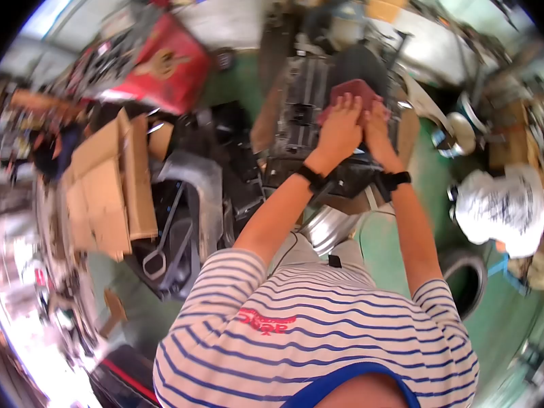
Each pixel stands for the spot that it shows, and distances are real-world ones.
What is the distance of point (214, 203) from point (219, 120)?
530mm

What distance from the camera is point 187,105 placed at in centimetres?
136.8

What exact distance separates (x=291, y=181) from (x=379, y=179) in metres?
0.203

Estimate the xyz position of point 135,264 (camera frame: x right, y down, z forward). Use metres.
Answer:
(-1.007, 0.420, 1.247)

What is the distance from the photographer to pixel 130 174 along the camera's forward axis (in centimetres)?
98.8

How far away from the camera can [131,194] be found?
39.35 inches

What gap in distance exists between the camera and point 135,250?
122.3cm

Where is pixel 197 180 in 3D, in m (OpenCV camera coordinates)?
(-0.421, -0.138, 1.132)

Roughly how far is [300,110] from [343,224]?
0.599m

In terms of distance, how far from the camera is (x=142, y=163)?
1.032m

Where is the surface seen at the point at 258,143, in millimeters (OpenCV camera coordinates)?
(-45, -205, 693)

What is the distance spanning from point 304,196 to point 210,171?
86.5 centimetres

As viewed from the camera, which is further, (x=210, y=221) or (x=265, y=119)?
(x=210, y=221)

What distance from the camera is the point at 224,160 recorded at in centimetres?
123.1

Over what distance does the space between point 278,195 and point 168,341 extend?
11.27 inches

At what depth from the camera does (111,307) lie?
1.413 meters

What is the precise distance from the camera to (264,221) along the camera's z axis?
36.0 centimetres

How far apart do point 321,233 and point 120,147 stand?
1264mm

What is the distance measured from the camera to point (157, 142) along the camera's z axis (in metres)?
1.331
